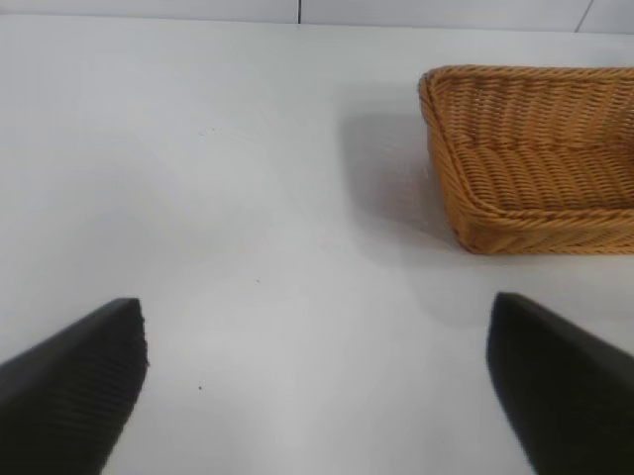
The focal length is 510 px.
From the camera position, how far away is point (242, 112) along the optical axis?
1.836 feet

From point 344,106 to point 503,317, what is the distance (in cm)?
49.2

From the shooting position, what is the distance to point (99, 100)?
55.0 cm

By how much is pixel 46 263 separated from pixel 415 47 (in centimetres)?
50.1

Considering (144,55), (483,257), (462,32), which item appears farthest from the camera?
(462,32)

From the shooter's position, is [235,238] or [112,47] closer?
[235,238]

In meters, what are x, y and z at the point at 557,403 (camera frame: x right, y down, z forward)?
(0.043, 0.033, 0.095)

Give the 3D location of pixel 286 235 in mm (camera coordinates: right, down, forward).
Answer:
(-33, 10, 461)

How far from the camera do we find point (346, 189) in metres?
0.503

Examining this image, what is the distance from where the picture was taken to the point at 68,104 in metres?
0.543

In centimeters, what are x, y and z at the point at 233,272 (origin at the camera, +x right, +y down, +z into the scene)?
(-7.6, 4.1, 43.1)

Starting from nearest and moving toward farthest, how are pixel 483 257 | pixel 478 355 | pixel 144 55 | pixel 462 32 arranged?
pixel 478 355
pixel 483 257
pixel 144 55
pixel 462 32

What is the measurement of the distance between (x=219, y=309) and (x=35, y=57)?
396 millimetres

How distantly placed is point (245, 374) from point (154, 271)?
0.120 metres

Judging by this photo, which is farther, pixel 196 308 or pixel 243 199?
pixel 243 199

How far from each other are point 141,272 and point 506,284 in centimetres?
31.1

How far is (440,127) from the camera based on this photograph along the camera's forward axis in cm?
45.0

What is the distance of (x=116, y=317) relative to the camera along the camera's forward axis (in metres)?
0.108

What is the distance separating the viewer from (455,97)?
1.662 ft

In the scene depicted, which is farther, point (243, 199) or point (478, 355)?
point (243, 199)

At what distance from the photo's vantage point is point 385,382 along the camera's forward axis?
1.251 feet

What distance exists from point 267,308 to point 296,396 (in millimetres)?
76

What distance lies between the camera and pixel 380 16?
2.239 ft
